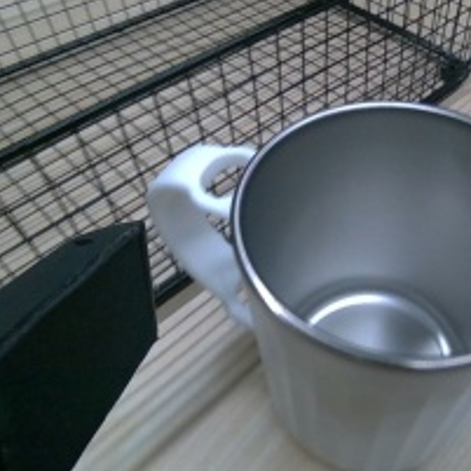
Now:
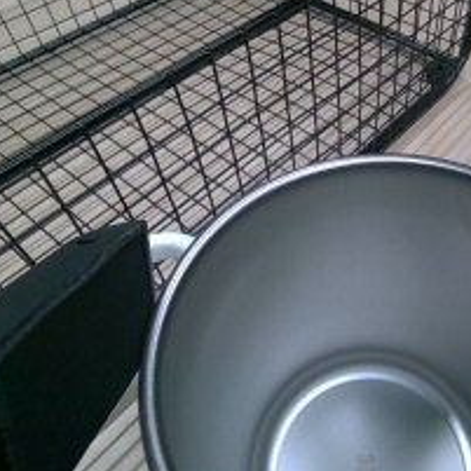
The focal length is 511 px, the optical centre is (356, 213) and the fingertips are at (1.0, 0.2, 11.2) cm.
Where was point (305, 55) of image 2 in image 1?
[331, 45]
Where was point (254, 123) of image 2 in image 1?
[284, 95]
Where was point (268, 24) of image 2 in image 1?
[298, 18]
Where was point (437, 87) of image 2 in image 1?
[448, 84]
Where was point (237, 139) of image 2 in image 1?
[265, 107]
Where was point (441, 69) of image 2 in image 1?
[453, 68]
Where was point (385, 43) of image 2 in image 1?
[404, 43]
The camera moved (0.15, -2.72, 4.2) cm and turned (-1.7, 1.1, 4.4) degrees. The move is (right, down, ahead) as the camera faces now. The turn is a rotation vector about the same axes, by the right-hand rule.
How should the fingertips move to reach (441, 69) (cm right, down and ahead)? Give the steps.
Same point in image 1: (453, 68)
Lens distortion: small
Without the rotation = (453, 68) rotated by (1.7, -1.1, -4.4) degrees = (432, 45)
Shift in y = 45 - 69 = -24 px
Pixels from centre = 45 - 213 = -168 px
Depth = (focal length · move down - pixels from centre · move ahead) / shift = (511 · (-2.72) - (-168) · 4.2) / (-24) = (-1389.92 - (-705.6)) / (-24) = -684.32 / (-24) = 28.5 cm
Right of the camera = (x - centre x) · depth / focal length = (441 - 356) · 28.5 / 511 = 4.7 cm
Down from the camera = (y - centre y) · depth / focal length = (69 - 213) · 28.5 / 511 = -8.0 cm
Offset = (right, down, depth) - fingertips = (4.7, -8.0, 28.5) - (1.0, 0.2, 11.2) = (3.7, -8.2, 17.3) cm
If I closed now, would that point be between the fingertips? no
